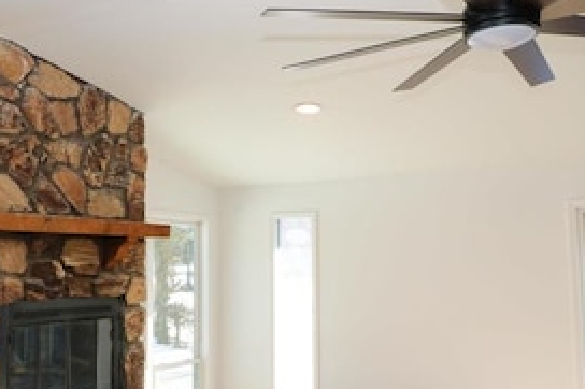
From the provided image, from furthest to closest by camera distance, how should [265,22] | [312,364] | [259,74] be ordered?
[312,364]
[259,74]
[265,22]

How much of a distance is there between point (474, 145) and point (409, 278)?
122cm

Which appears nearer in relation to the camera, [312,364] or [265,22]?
[265,22]

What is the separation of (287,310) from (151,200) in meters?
1.63

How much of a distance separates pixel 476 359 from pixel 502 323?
0.34 metres

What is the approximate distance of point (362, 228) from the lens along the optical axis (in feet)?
18.9

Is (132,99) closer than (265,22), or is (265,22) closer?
(265,22)

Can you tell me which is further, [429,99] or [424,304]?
[424,304]

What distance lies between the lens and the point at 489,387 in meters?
5.15

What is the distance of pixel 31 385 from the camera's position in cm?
355

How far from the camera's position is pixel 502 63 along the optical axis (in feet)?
12.8

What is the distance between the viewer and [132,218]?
442 centimetres

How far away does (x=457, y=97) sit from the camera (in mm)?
4313

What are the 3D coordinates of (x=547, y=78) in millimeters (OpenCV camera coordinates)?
(941, -429, 2709)

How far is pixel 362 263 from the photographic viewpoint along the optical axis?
18.8ft

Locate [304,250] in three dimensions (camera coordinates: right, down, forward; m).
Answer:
(0.08, 0.52, 6.07)

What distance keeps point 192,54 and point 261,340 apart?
323cm

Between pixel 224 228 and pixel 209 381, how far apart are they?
1.47 metres

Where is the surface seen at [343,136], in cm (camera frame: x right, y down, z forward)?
(34, -41, 496)

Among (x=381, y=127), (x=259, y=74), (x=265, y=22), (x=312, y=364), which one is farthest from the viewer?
(x=312, y=364)

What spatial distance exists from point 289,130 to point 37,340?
7.54 ft

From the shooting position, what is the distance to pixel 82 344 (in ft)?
13.0

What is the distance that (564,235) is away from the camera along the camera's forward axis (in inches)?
198
